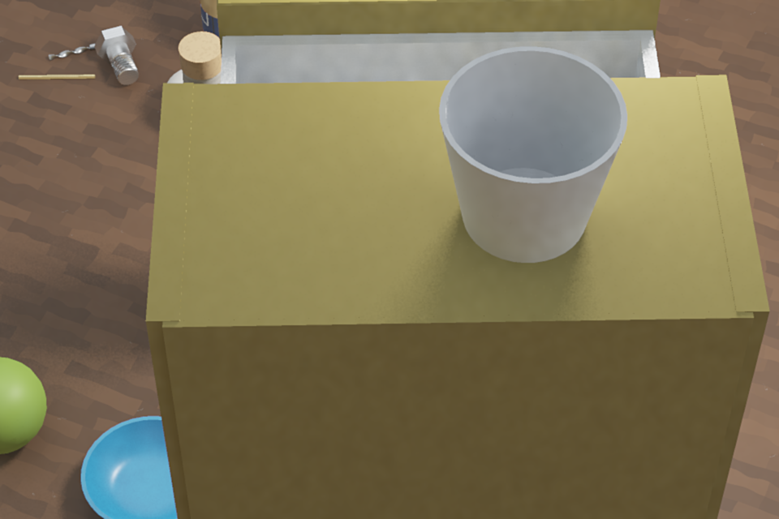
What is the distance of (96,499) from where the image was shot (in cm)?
143.4

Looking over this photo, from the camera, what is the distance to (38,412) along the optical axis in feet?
4.766

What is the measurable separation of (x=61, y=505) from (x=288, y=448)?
0.463m

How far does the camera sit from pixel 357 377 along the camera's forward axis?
38.87 inches

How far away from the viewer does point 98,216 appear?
162.9 centimetres

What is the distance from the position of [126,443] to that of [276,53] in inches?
17.32

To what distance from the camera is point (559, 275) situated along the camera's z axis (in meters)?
0.972

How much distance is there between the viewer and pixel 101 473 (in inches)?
57.25

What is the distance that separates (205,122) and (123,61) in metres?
0.696

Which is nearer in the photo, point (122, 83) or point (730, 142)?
point (730, 142)

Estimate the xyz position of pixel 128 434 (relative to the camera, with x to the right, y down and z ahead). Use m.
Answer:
(-0.198, 0.133, 1.470)

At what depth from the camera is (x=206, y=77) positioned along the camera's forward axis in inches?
52.53

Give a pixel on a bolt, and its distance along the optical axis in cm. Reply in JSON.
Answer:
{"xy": [118, 53], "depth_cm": 171.6}

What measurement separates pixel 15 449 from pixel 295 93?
0.524m

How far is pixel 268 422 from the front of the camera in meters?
1.017

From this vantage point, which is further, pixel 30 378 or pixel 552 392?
pixel 30 378

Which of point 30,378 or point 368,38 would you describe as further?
point 30,378

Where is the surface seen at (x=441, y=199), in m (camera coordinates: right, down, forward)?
(0.027, -0.031, 1.003)
